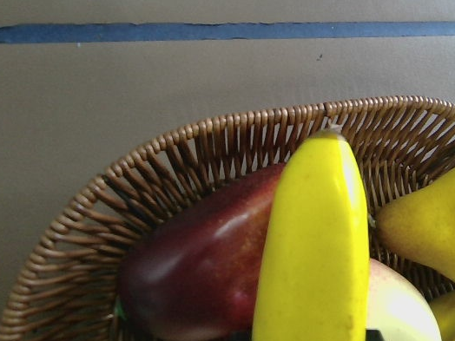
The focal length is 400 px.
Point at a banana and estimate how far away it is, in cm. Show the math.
Pixel: (314, 272)
Edges: (267, 236), (367, 241)
Size in pixels = √((367 - 267)² + (241 - 236)²) = 100 px
Physical size ≈ 3.3 cm
Distance from the camera = focal length · physical size / size in pixels = 400 · 3.3 / 100 = 13.2 cm
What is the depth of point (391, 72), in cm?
27.0
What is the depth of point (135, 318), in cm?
17.1
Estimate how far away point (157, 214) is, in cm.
20.3
